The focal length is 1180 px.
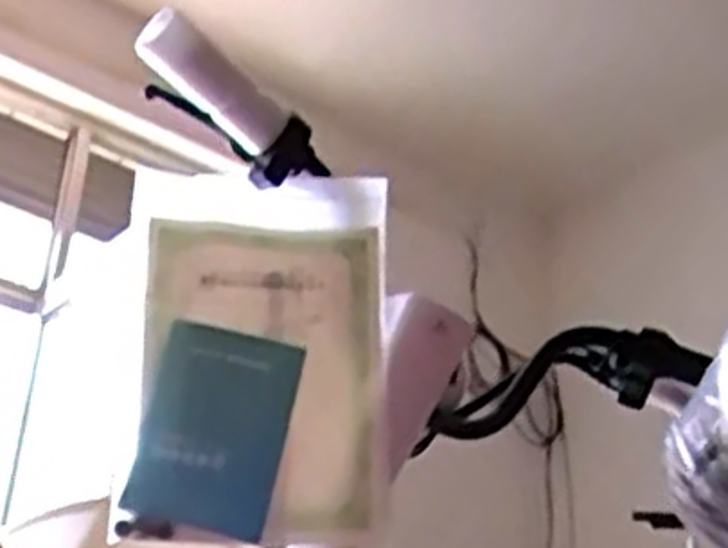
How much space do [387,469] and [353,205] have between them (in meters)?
0.243

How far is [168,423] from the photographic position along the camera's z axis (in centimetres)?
99.2

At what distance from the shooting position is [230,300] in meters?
1.046

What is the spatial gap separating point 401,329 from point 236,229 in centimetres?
17.7

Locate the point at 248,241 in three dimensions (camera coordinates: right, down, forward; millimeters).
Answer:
(-105, -29, 1076)

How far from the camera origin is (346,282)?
1066 millimetres

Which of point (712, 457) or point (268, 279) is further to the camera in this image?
point (268, 279)

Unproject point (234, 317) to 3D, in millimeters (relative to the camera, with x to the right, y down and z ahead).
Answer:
(-114, 38, 1042)

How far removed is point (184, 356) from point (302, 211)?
0.173 meters

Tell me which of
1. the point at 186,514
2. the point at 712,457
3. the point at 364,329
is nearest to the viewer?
the point at 712,457

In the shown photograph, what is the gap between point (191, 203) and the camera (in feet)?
3.519

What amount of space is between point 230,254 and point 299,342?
0.104m

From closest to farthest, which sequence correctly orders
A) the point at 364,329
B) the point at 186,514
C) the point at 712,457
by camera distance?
the point at 712,457 → the point at 186,514 → the point at 364,329

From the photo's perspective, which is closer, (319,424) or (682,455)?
(682,455)

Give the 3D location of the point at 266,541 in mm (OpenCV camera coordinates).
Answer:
(-79, 218, 958)

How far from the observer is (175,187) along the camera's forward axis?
1.074m

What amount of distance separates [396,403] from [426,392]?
3.0 centimetres

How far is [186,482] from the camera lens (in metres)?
0.968

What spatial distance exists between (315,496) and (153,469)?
136 millimetres

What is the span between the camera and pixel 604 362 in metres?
1.153

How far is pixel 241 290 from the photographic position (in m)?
1.044

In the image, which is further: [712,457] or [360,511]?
[360,511]

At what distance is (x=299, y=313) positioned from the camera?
3.452 feet
